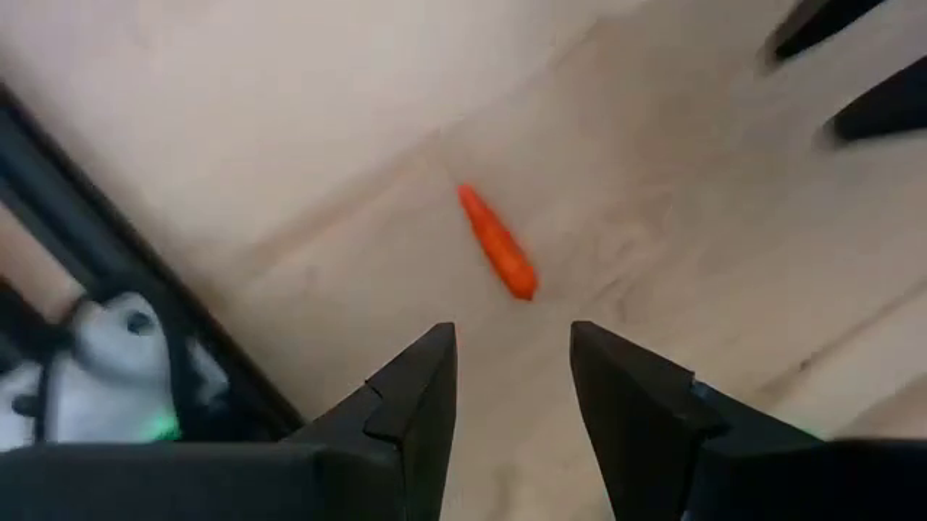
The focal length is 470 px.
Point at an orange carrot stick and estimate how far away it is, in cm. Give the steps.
Location: (500, 246)
Edge pixels: (459, 186), (532, 295)
Apparent size = sqrt((532 - 459)**2 + (295 - 186)**2) = 131 px
Actual size ~ 5.9 cm
Depth = focal length * actual size / apparent size = 470 * 5.9 / 131 = 21.2 cm
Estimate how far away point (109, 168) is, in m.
0.187
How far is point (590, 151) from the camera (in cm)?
20.9
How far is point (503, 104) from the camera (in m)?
0.201
